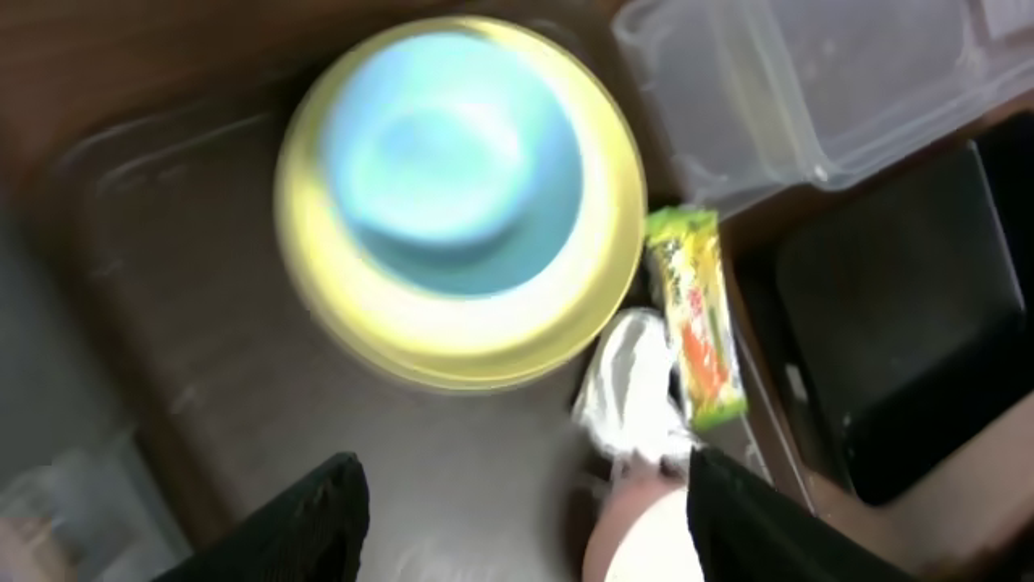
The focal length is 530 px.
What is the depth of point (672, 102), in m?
0.314
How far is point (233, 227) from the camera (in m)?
0.248
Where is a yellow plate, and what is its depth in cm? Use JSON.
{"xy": [482, 341], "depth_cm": 27.9}
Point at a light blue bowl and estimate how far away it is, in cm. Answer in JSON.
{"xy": [449, 156], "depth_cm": 27.6}
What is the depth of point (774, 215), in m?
0.344
